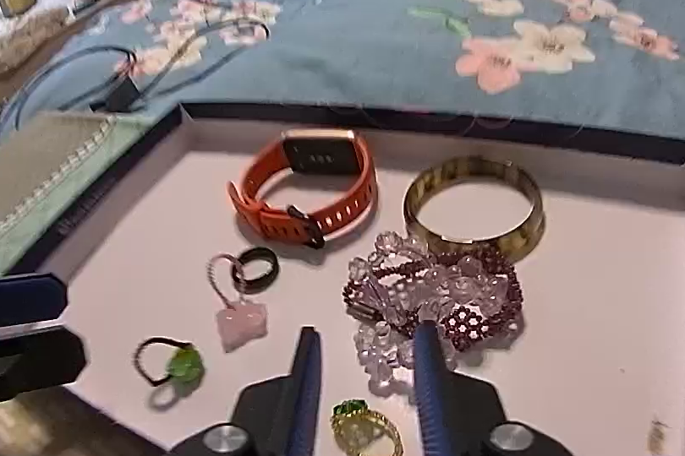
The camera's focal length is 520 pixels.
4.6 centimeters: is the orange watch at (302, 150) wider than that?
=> yes
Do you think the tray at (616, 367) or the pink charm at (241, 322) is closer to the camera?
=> Closer: the tray
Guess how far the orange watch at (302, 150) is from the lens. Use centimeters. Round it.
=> 27 centimeters, roughly.
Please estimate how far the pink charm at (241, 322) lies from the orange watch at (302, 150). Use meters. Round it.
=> That's roughly 0.10 meters.
